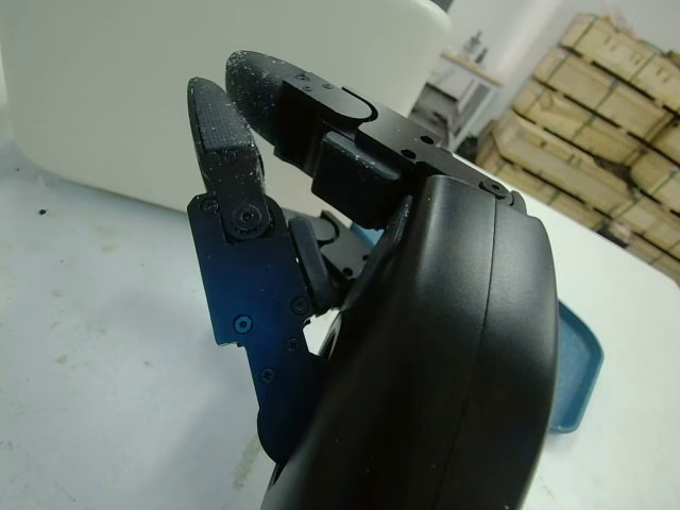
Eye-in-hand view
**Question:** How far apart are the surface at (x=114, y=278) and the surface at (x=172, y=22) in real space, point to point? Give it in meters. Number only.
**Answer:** 0.127

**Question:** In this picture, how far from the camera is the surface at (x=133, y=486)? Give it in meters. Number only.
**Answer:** 0.112

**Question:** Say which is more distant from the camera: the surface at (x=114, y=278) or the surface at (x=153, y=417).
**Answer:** surface at (x=114, y=278)

